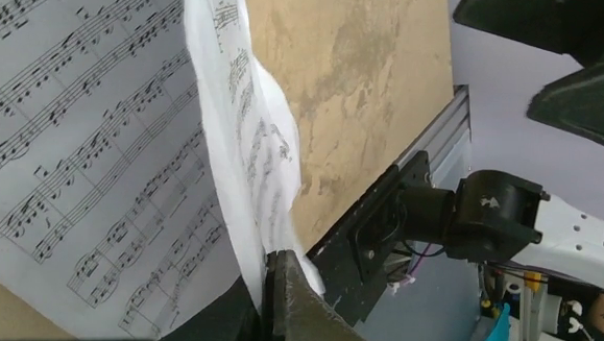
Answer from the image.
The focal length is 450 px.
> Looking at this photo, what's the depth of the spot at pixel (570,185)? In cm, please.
69.1 centimetres
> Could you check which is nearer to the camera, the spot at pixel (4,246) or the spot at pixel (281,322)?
The spot at pixel (281,322)
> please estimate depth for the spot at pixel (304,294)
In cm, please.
10.5 centimetres
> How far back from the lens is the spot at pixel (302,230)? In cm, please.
39.3 centimetres
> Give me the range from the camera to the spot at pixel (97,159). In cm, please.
23.0 centimetres
